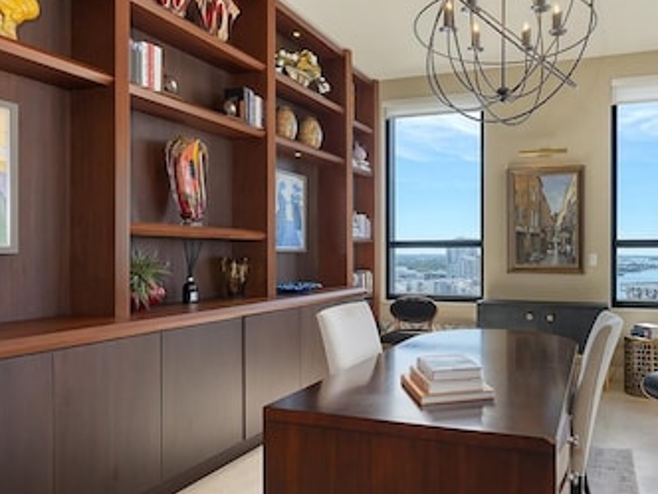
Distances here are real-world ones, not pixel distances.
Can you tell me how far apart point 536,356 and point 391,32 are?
3.21 m

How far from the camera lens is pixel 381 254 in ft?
18.7

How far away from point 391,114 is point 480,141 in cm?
102

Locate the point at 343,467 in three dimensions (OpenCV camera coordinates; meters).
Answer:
(0.05, 0.60, 1.42)

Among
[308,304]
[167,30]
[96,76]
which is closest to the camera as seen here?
[96,76]

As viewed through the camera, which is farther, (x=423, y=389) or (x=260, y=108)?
(x=260, y=108)

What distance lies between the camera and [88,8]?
289 cm

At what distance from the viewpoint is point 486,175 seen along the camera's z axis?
200 inches

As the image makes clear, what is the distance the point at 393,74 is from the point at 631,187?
8.67 ft

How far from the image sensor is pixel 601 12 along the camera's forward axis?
3.63m

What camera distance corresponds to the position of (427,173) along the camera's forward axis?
557cm

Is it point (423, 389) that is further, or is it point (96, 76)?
point (96, 76)

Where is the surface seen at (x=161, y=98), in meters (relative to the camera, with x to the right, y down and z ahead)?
(-0.84, -0.78, 3.03)

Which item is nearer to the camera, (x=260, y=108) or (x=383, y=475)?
(x=383, y=475)

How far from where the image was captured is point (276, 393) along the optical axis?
11.5 feet

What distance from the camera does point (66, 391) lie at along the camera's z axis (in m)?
2.31

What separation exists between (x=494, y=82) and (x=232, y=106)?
8.93 feet

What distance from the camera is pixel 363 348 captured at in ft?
7.78

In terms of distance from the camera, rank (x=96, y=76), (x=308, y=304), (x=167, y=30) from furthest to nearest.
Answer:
(x=308, y=304), (x=167, y=30), (x=96, y=76)

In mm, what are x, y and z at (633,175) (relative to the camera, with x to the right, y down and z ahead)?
(2854, -676, 4460)

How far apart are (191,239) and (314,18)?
6.64 feet

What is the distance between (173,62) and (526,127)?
10.3 ft

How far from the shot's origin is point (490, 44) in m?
4.39
